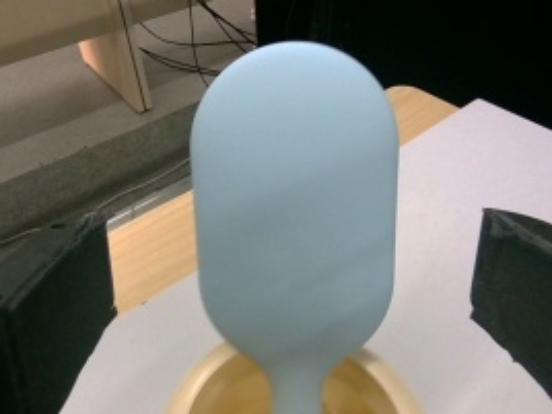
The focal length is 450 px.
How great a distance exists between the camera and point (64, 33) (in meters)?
1.349

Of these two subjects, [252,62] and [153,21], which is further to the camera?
[153,21]

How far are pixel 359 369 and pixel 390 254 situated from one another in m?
0.054

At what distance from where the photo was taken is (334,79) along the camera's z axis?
140mm

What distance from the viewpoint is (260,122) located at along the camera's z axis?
5.50 inches

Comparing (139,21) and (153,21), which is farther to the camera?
(153,21)

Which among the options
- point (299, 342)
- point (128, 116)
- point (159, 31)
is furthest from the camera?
point (159, 31)

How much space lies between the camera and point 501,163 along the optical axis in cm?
41.4

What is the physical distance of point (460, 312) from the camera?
1.034 ft

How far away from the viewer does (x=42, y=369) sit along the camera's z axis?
7.1 cm

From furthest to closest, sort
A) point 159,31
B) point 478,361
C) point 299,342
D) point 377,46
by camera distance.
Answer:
point 159,31, point 377,46, point 478,361, point 299,342

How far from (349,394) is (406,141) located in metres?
0.328

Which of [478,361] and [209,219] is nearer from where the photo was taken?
[209,219]

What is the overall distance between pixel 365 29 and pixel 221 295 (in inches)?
50.70

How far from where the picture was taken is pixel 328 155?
14.1cm

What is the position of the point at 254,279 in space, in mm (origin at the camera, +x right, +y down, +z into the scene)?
(-8, 25, 154)

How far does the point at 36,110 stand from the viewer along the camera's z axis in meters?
1.675

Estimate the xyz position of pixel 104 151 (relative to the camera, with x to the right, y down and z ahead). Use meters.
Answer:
(-0.587, -0.190, 1.499)

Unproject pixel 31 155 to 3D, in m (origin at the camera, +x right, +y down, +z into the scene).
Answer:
(-0.830, -0.175, 1.478)

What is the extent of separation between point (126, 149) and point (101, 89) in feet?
1.437

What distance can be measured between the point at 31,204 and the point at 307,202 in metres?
1.391

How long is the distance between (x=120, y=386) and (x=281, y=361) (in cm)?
15.4

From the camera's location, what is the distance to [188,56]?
1.941 m
